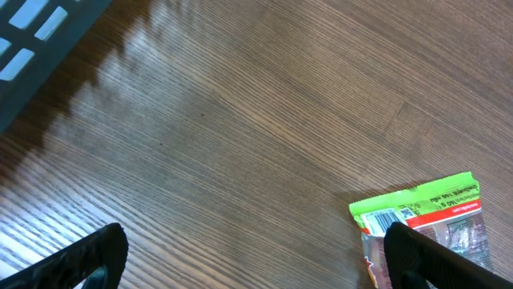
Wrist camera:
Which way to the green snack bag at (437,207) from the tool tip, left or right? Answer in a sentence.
From the hand's current position, the green snack bag is to the right.

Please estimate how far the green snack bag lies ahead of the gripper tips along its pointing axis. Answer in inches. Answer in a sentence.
Along the gripper's pointing direction, the green snack bag lies ahead of the fingertips by 5.4 in.

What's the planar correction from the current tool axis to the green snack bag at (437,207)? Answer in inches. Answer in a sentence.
In gripper coordinates, pointing the fingers straight at the green snack bag at (437,207) calls for a shift of 7.2 in right and 4.0 in down.

